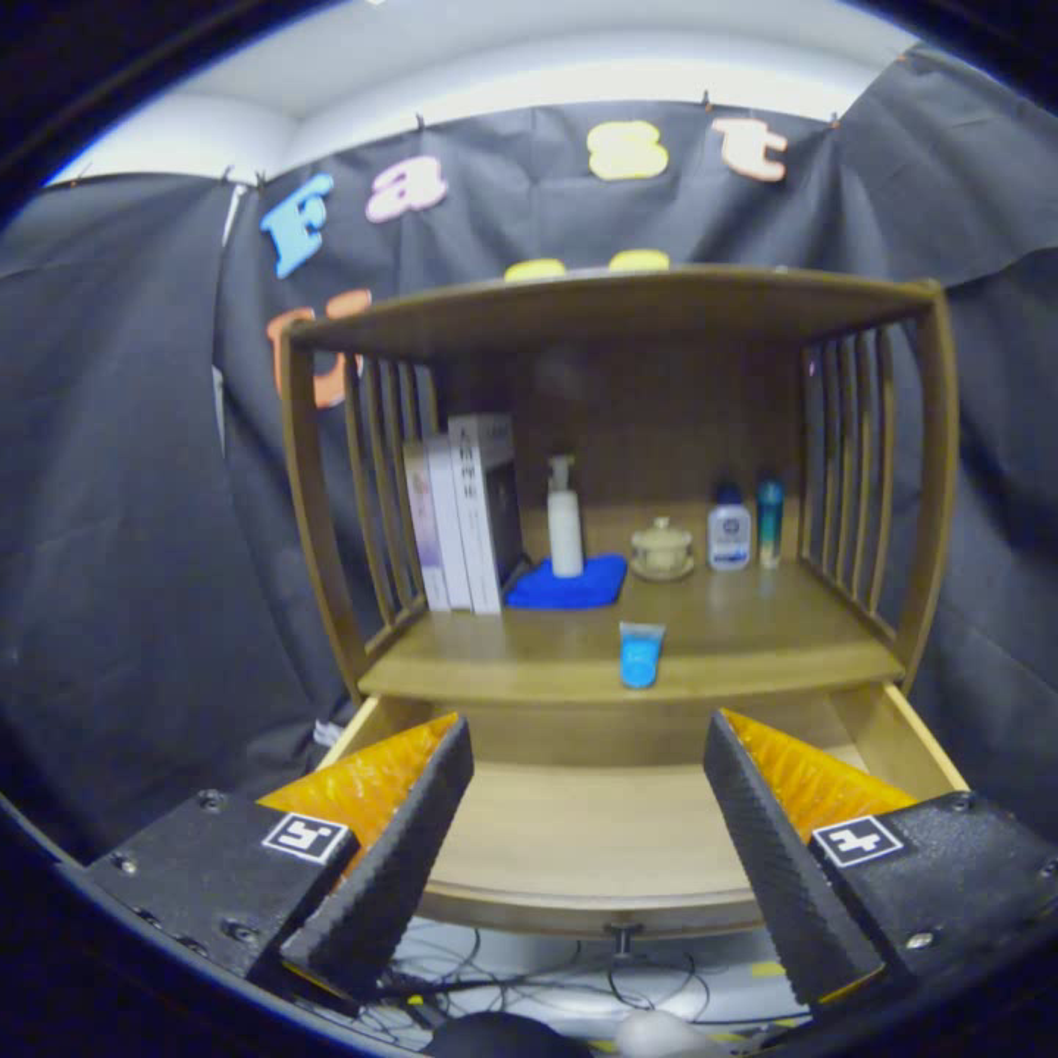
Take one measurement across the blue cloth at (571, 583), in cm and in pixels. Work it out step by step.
Physical size ~ 15.0 cm
Edges: (511, 589), (623, 579)
Size in pixels = sqrt((623 - 511)**2 + (589 - 579)**2) = 112 px
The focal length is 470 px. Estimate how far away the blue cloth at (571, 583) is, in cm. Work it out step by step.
Depth = focal length * physical size / size in pixels = 470 * 15.0 / 112 = 62.9 cm
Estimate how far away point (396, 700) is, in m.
0.428
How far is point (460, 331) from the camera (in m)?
0.403
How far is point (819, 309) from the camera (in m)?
0.337
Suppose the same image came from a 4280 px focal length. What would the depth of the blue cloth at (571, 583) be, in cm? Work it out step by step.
Depth = focal length * physical size / size in pixels = 4280 * 15.0 / 112 = 573.2 cm
